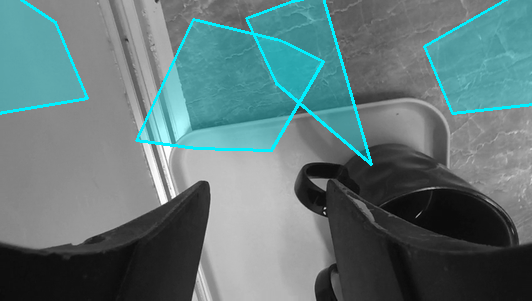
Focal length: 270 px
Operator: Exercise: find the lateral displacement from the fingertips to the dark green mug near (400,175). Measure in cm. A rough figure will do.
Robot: Just about 8 centimeters right.
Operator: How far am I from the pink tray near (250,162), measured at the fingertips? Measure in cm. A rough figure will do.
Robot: approx 8 centimeters
